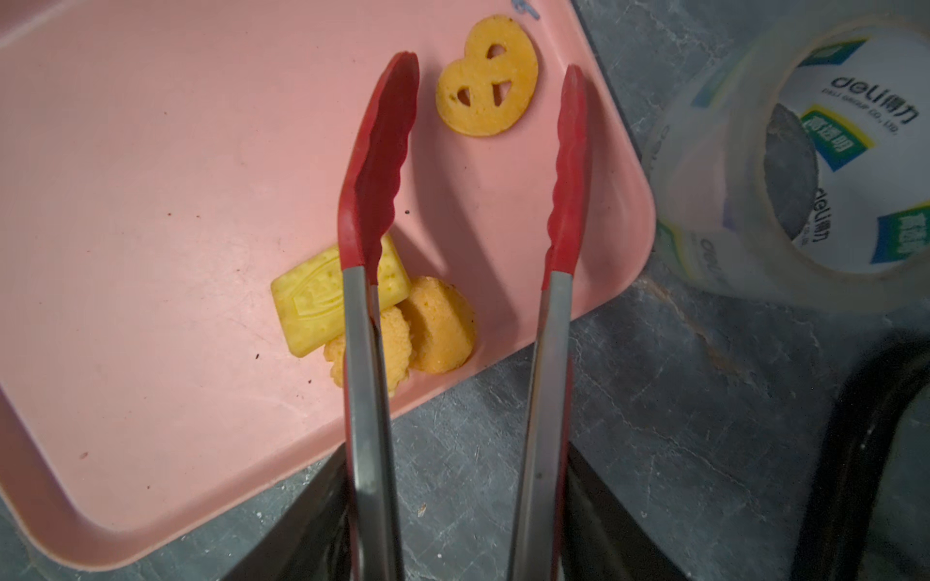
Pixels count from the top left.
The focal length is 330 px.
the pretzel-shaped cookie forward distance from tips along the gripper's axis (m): 0.099
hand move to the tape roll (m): right: 0.165, then up: 0.070, then forward: 0.104
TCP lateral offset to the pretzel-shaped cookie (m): right: 0.010
